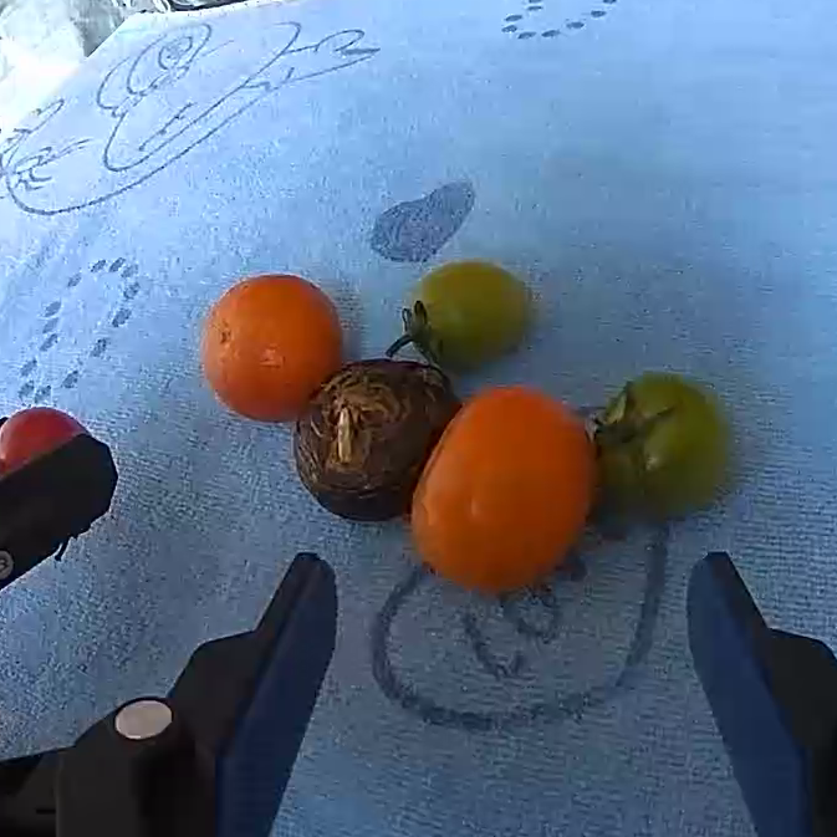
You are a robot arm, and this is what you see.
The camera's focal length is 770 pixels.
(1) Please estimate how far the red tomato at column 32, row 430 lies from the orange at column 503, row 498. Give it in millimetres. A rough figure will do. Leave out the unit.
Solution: 106
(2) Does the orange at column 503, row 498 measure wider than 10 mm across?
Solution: yes
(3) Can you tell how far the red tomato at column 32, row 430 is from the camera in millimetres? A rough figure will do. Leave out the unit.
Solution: 148
